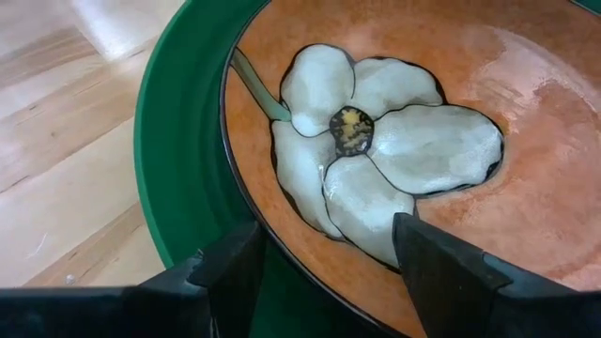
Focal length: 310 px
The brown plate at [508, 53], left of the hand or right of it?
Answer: right
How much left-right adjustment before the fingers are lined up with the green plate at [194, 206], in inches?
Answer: 1.9 in left
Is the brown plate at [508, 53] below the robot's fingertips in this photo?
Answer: no
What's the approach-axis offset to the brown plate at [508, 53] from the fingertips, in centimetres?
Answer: 7.3 cm
